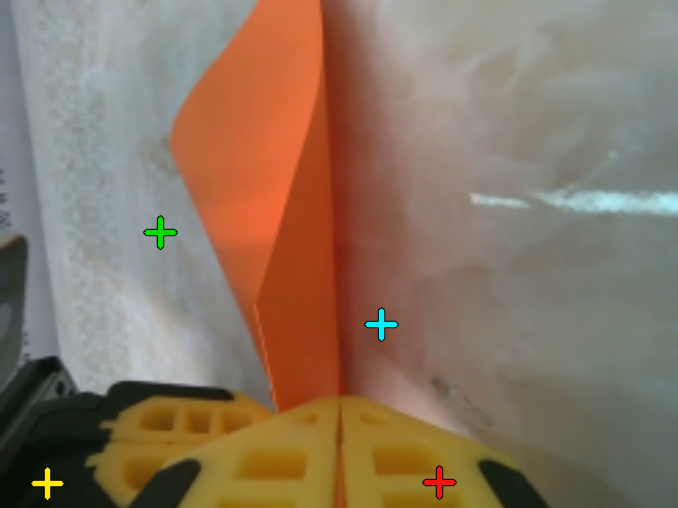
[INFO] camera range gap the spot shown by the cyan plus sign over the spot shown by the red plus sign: 4.7 cm
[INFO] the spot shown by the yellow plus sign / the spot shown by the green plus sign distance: 13.4 cm
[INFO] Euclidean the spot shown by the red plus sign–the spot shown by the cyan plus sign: 5.0 cm
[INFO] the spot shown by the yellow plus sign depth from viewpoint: 10.7 cm
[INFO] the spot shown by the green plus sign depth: 21.8 cm
